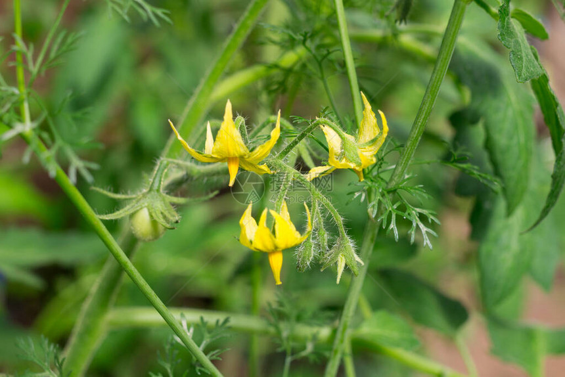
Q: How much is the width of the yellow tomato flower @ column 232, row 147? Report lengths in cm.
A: About 2.0 centimeters.
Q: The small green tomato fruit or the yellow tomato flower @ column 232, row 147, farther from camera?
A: The small green tomato fruit.
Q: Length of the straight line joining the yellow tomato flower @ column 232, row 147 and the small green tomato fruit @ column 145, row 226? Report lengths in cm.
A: About 4.6 centimeters.
